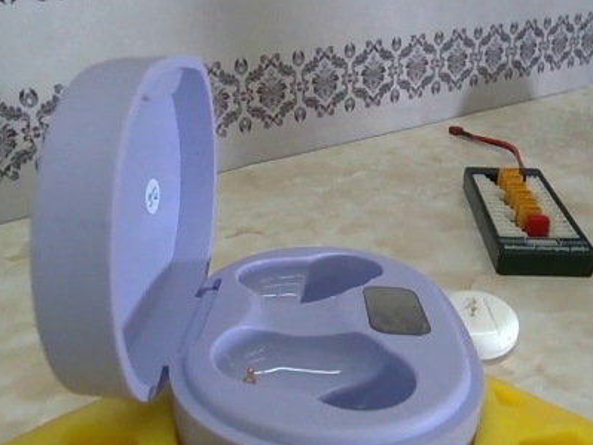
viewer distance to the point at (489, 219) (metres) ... 0.439
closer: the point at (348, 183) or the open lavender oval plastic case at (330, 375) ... open lavender oval plastic case at (330, 375)
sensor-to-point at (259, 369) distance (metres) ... 0.079
